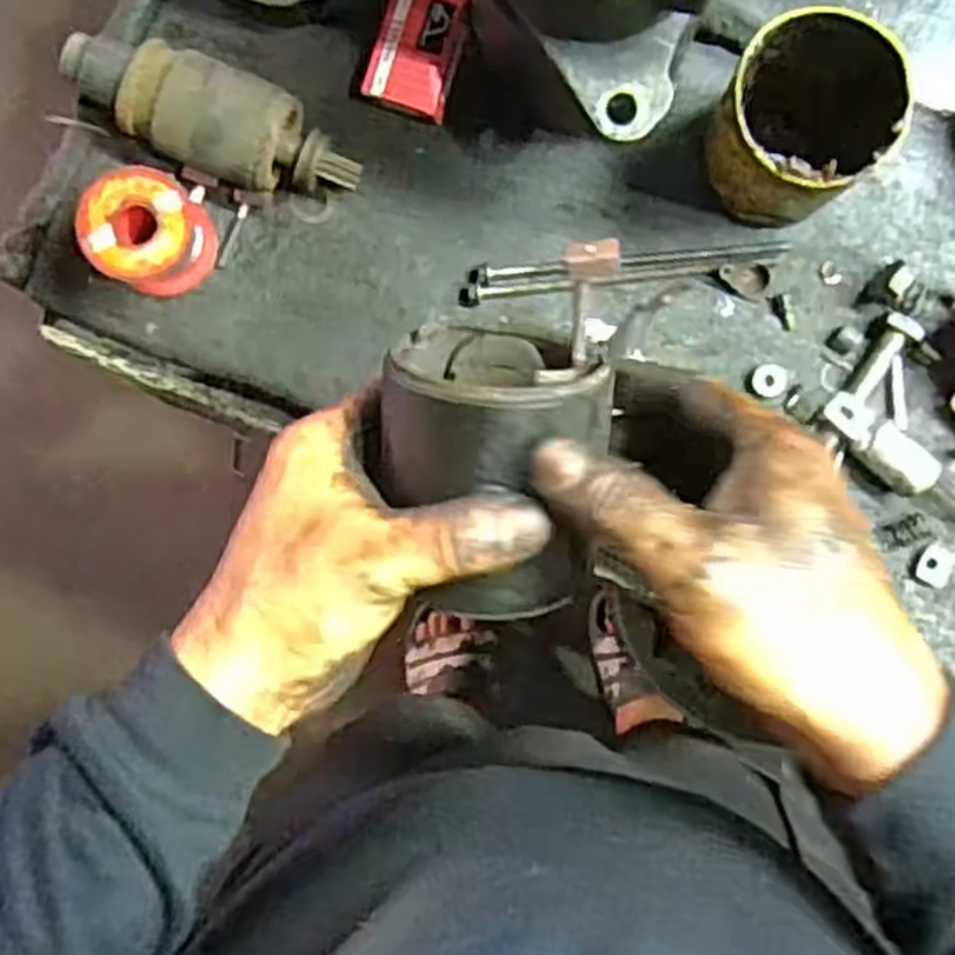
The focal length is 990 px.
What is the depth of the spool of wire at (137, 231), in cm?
49.2
